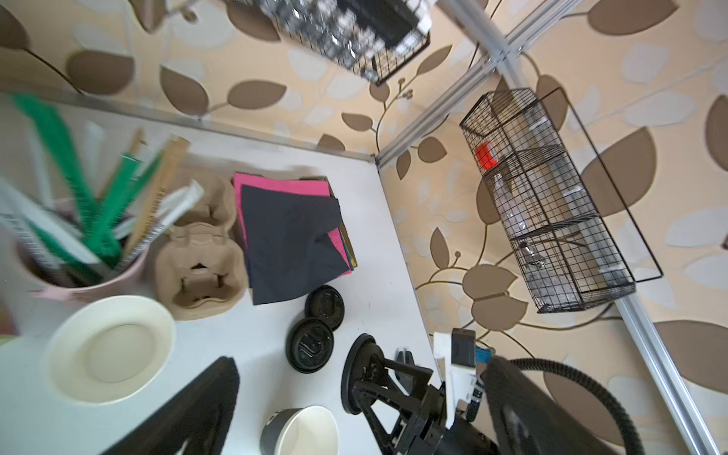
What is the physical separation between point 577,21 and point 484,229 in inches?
16.37

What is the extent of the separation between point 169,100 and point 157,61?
7.5 centimetres

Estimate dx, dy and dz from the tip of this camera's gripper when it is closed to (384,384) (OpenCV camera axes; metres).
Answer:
(0.028, 0.146, 0.247)

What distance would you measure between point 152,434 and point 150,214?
277mm

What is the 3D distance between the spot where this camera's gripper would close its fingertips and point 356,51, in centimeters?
31.4

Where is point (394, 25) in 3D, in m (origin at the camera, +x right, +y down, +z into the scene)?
(0.033, -0.203, 0.272)

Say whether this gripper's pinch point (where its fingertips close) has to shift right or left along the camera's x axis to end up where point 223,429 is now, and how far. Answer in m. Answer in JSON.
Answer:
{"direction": "left", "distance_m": 0.046}

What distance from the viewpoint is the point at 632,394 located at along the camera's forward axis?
1.474ft

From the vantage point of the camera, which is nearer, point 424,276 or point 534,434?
point 534,434

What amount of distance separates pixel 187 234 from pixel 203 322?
0.13 metres

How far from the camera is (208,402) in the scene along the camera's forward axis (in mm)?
77

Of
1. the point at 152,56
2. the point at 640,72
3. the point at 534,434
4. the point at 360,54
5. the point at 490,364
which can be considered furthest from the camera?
the point at 640,72

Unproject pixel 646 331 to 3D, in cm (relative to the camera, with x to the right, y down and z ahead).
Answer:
(46.5, 15.9, 41.6)

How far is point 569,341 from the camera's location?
515 mm

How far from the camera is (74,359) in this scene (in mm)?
238

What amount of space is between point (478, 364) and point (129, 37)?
2.017 feet

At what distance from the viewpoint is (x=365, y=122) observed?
67.7cm

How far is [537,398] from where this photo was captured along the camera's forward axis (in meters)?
0.07

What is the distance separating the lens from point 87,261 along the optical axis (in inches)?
10.79

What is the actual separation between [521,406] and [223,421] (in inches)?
3.71

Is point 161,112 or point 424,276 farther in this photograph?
point 424,276

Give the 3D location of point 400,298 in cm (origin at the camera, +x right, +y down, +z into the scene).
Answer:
(9.6, 17.3, 66.6)

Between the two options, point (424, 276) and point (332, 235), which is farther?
point (424, 276)

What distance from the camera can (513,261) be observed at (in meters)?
0.59

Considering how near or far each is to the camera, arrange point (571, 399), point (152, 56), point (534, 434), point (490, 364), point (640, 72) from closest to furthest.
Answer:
point (534, 434) → point (490, 364) → point (152, 56) → point (640, 72) → point (571, 399)

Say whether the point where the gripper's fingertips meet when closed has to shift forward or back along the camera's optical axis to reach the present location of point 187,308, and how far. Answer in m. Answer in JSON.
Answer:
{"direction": "forward", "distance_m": 0.220}

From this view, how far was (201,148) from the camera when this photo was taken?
48.5 centimetres
